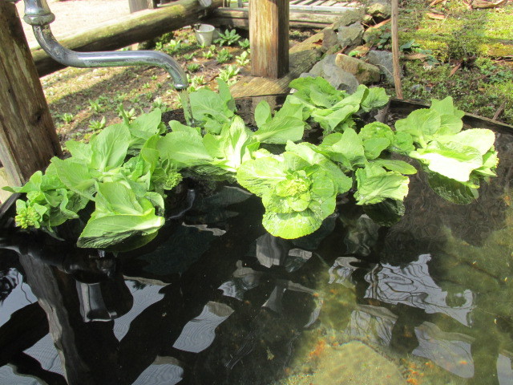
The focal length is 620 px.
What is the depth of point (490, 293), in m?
0.924
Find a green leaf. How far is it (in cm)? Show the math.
Pixel: (118, 228)
Edge pixels: (78, 238), (163, 218)
Apparent span = √((163 − 78)² + (238 − 218)²) = 87 px
Physical span ≈ 13.3 cm
Distance from the camera = focal length × physical span / apparent span = 620 × 13.3 / 87 = 94.8 cm
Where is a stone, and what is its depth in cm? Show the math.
Pixel: (334, 74)
Edge pixels: (317, 62), (356, 88)
Apparent span = √((356 − 317)² + (88 − 62)²) = 47 px
Physical span ≈ 12.7 cm
Distance from the camera = focal length × physical span / apparent span = 620 × 12.7 / 47 = 167.5 cm
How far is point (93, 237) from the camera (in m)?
0.942
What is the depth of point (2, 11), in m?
1.194
